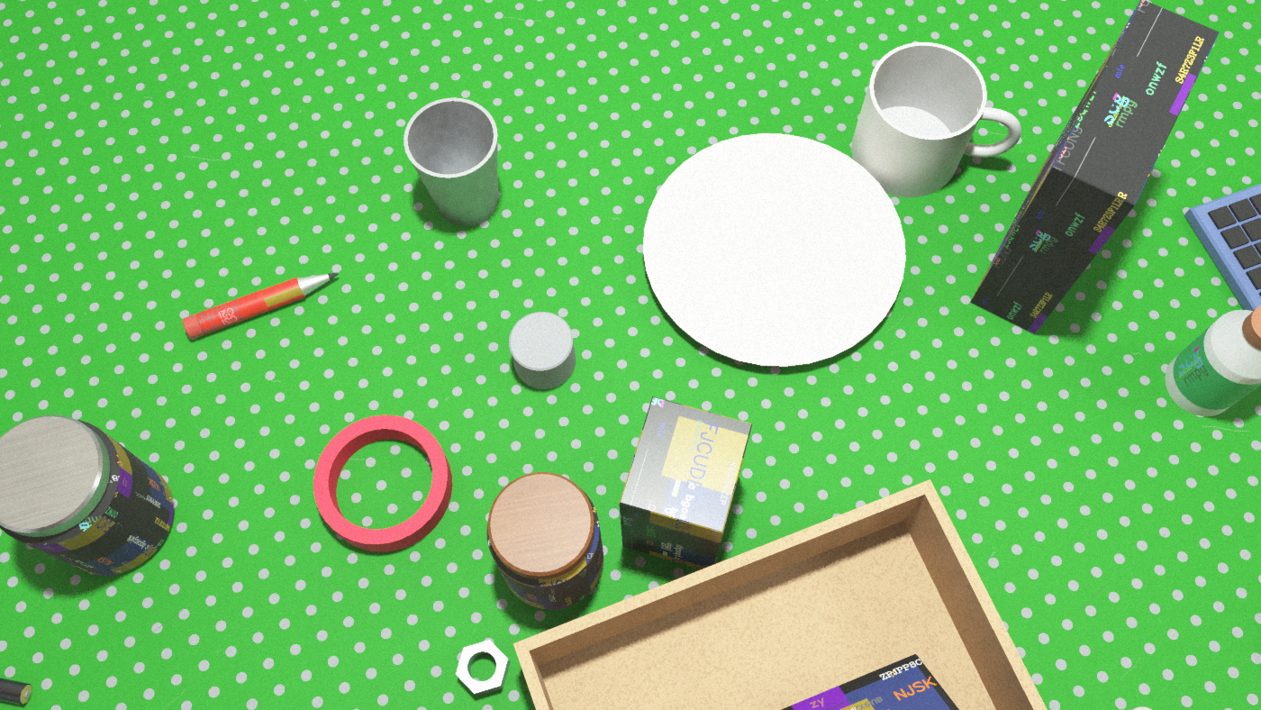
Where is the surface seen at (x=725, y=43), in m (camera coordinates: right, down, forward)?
(0.083, -0.273, 1.021)

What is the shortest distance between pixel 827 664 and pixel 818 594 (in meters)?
0.049

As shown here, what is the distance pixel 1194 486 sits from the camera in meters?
0.864

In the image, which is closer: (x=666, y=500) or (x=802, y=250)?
(x=666, y=500)

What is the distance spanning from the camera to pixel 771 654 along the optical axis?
81.8 centimetres

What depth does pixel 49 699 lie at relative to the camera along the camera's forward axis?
2.673ft

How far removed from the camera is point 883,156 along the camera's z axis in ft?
3.026

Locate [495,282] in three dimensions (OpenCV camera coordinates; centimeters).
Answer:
(-10.8, -5.8, 93.5)

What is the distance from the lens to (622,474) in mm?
872

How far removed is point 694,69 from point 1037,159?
299 millimetres

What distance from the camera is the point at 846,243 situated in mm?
939

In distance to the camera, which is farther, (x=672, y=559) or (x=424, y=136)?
(x=424, y=136)

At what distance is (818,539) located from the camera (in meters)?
0.787

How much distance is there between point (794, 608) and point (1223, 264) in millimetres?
443

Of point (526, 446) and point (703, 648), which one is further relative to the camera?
point (526, 446)

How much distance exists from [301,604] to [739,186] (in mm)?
472

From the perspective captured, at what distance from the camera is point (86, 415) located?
89.5 centimetres
